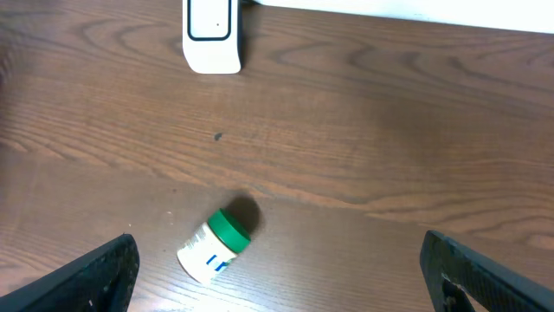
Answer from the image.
Estimate the camera's range to point [108, 292]. -> about 7.6 cm
Estimate the camera's range to point [387, 208]. -> about 42.0 cm
Estimate the camera's range to point [503, 62]. -> about 45.8 cm
Estimate the camera's range to point [43, 63]. -> about 54.0 cm
Estimate the camera's range to point [344, 207]. -> about 42.6 cm
Estimate the camera's range to point [125, 154]. -> about 47.9 cm
How far from the camera would you say point [404, 257] is? -> about 40.2 cm
Estimate, in the real 3D scene, the distance from point [344, 207] to point [503, 62]. -> about 35.7 cm
